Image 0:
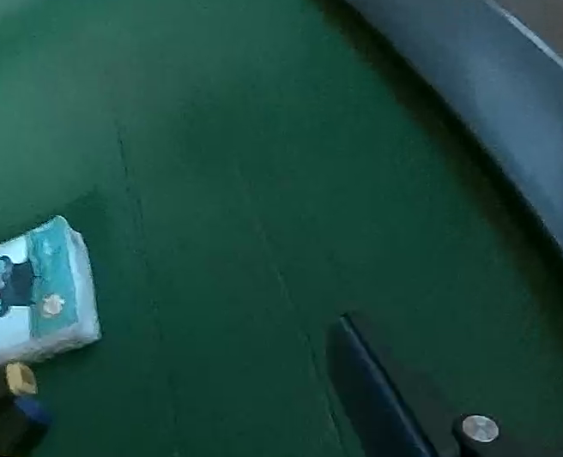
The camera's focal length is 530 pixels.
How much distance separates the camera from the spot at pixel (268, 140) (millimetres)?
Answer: approximately 226 mm
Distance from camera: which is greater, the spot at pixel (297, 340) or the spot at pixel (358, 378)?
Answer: the spot at pixel (297, 340)
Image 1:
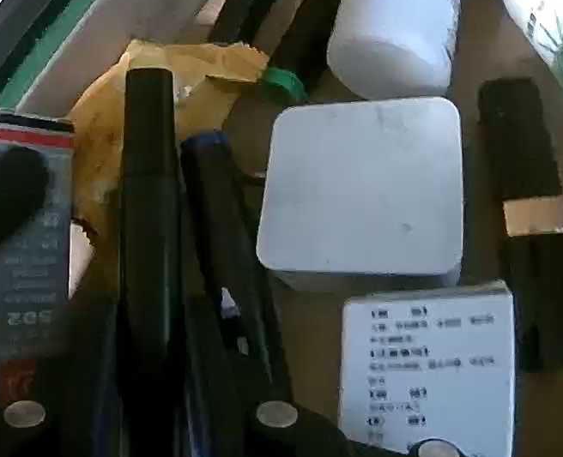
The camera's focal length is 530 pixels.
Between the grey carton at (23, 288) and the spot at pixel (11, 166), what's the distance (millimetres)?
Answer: approximately 38 mm
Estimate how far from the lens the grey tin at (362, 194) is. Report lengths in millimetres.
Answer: approximately 122 mm
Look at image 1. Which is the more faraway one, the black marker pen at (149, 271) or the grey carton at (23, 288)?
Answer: the grey carton
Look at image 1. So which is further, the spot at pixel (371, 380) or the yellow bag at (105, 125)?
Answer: the yellow bag at (105, 125)
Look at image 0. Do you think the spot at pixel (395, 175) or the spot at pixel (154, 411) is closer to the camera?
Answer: the spot at pixel (154, 411)
